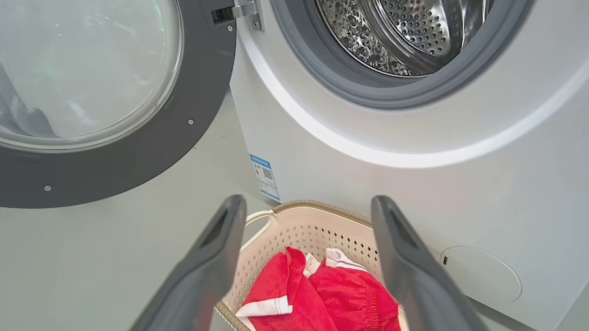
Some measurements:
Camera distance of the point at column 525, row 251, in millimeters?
371 millimeters
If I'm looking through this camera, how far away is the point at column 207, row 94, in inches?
19.3 inches
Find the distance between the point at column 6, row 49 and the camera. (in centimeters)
31.3 centimeters
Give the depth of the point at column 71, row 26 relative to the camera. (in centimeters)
34.1 centimeters
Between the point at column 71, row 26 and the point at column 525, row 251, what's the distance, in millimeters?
571 millimeters
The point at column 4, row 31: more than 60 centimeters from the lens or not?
no
